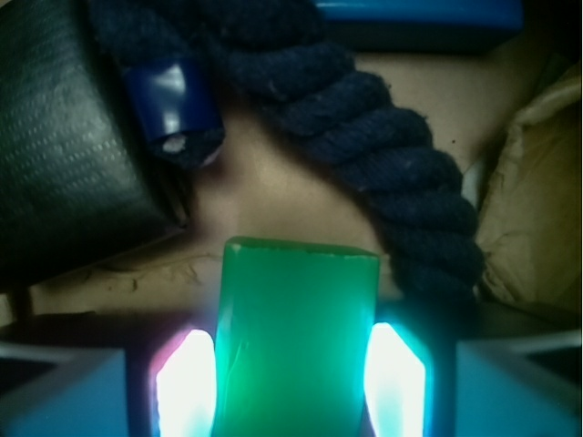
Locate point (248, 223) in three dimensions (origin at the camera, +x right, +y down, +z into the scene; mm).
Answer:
(-7, 0, 75)

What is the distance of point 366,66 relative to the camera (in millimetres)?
73

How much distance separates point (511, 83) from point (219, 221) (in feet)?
0.276

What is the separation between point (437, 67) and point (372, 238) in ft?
0.152

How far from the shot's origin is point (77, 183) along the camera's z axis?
0.054 m

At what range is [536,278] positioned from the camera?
7.1 centimetres

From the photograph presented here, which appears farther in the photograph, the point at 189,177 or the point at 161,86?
the point at 189,177

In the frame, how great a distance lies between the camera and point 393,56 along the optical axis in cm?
7.3

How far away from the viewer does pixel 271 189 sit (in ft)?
0.246

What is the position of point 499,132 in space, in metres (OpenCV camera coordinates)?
(0.057, -0.023, 0.073)

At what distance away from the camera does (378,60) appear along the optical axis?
73 millimetres

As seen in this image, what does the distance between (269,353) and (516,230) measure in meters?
0.067

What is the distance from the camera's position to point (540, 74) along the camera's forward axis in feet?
0.239

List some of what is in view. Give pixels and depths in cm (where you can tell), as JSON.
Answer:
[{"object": "blue block", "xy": [419, 11]}, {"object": "green block", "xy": [293, 341], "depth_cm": 5.9}, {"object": "thick navy rope", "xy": [383, 154]}]

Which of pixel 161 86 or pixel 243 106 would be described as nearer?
pixel 161 86

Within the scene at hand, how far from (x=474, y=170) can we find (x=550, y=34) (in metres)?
0.049

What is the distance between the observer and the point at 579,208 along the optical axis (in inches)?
2.73

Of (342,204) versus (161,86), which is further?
(342,204)
